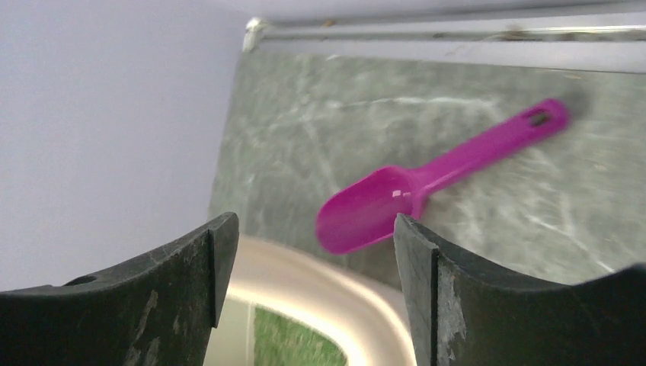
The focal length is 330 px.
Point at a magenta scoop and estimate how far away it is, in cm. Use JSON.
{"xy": [355, 219], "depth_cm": 31.6}
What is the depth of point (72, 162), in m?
0.509
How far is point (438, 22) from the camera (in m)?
0.331
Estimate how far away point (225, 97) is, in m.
0.627
